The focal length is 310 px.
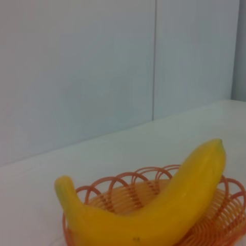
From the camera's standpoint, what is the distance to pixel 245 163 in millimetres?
473

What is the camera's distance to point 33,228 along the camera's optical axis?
31.1 centimetres

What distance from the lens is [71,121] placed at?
20.69 inches

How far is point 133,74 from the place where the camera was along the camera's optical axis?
614 millimetres

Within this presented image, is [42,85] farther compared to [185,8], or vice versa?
[185,8]

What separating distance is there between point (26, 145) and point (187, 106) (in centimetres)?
44.4

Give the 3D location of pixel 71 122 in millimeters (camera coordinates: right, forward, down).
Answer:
(-88, 527, 0)

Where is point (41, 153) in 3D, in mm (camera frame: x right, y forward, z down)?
(-130, 497, 48)

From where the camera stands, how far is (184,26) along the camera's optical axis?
70.2cm

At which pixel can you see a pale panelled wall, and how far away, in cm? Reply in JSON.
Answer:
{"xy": [78, 67], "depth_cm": 51.0}

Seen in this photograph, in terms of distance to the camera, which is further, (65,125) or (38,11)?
(65,125)

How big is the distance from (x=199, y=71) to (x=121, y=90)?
284mm

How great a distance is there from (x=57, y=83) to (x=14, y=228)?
9.61 inches

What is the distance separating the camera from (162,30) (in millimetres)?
650

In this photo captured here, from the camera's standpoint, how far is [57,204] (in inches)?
13.93

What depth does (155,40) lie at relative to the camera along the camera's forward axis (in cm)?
64.2

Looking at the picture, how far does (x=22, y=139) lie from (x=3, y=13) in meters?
0.178

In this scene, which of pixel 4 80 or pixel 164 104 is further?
pixel 164 104
